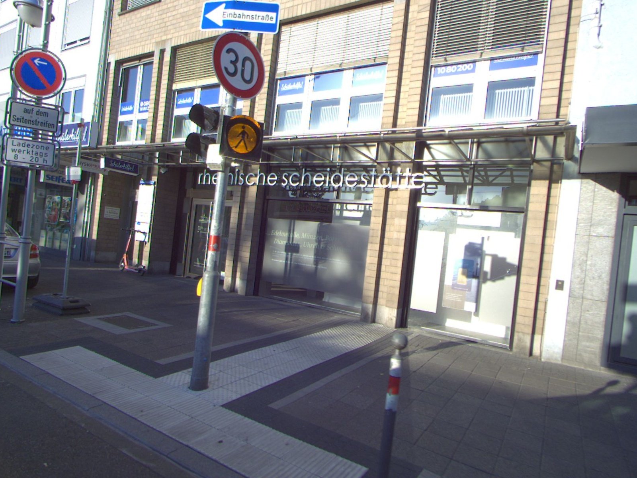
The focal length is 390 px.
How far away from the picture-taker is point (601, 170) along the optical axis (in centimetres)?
557

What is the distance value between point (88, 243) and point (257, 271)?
704cm

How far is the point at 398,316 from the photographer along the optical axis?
7271 millimetres

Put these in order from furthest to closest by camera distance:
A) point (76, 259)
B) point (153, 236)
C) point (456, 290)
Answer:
1. point (76, 259)
2. point (153, 236)
3. point (456, 290)

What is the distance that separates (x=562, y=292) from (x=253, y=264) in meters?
6.35

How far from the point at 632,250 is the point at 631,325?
1024 mm

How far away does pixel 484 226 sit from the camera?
313 inches

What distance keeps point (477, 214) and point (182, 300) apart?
20.7 feet

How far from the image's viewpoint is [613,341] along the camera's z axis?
17.9ft

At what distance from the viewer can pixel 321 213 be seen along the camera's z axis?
18.8 m

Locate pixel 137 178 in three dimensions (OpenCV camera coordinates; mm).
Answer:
(-6306, -2016, 13949)

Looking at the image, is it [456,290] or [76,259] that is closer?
[456,290]

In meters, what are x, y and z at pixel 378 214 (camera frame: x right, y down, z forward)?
(1.16, -0.45, 7.57)

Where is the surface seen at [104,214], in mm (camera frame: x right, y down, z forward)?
(-6896, -738, 12907)

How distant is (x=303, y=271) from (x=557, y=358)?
5103mm

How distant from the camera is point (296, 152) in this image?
8998mm

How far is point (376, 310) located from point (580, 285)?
3.41 m

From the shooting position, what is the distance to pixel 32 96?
18.0ft

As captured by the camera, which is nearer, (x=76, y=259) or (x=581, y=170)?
(x=581, y=170)

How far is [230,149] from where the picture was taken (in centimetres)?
360

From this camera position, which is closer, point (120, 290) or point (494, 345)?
point (494, 345)

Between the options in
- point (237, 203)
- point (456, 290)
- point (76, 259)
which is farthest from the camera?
point (76, 259)

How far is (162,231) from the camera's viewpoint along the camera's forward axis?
458 inches
